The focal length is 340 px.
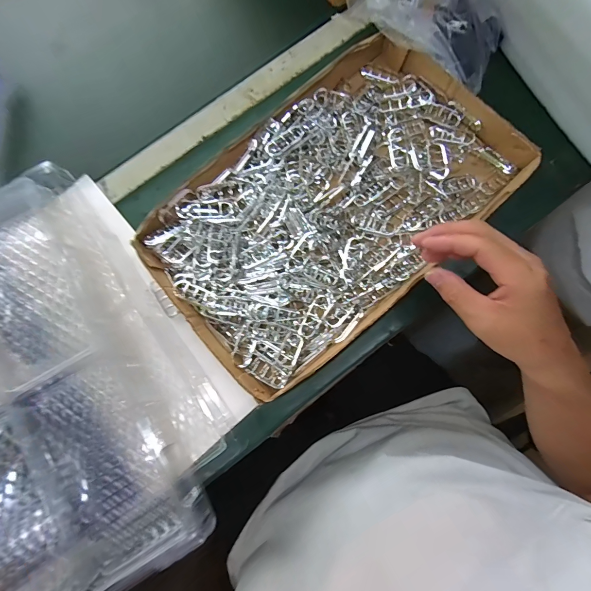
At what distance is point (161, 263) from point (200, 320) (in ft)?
0.286

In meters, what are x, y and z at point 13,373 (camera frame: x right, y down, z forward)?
(-0.296, 0.082, 0.361)

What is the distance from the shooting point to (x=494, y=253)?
0.271 m

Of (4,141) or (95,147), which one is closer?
(4,141)

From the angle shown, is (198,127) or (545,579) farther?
(198,127)

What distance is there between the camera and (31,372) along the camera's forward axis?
36.5 centimetres

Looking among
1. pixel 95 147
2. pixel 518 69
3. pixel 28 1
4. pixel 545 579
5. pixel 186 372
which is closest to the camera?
pixel 545 579

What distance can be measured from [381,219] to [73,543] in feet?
1.529

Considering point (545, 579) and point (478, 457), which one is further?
point (478, 457)

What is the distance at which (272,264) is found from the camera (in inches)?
15.67

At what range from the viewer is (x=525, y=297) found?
0.261m

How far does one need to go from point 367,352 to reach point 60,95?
785mm

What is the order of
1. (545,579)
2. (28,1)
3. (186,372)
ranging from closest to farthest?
1. (545,579)
2. (186,372)
3. (28,1)

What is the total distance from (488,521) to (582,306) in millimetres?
593

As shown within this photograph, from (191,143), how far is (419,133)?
0.292 meters

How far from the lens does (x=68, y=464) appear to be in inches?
13.68

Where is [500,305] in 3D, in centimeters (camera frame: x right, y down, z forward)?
(16.4, 0.8, 27.6)

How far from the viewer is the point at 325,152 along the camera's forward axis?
426mm

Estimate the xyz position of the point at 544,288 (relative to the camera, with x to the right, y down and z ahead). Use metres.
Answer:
(0.186, -0.005, 0.257)

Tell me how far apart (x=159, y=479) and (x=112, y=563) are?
0.270 feet

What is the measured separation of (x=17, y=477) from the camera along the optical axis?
0.339 m

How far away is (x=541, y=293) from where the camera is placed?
25.8cm

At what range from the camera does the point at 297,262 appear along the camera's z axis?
395 millimetres
